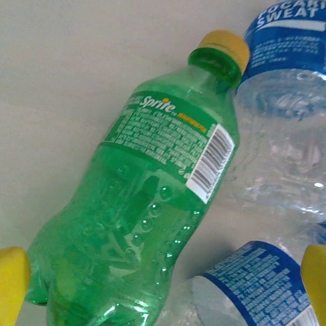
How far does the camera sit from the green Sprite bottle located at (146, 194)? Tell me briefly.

Maybe 4.1 in.

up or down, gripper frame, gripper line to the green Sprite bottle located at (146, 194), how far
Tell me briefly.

That's 0.6 in up, gripper frame.

